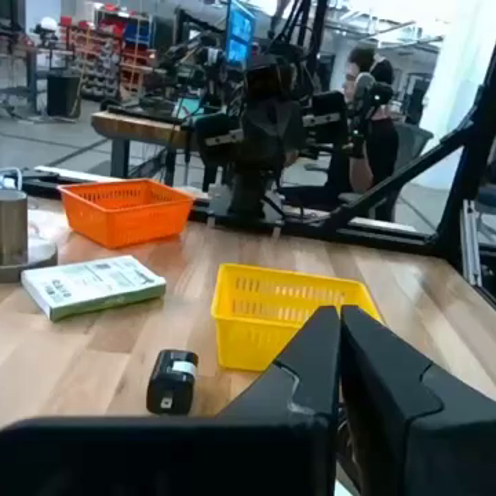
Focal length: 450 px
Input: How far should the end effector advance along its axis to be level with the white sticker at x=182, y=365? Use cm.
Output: 19.4
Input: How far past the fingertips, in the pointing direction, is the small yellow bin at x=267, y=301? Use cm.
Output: 34.3
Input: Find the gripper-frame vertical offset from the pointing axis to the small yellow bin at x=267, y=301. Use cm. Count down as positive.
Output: 16.1
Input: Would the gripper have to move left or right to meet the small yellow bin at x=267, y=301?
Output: left
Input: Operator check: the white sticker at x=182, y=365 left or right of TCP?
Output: left
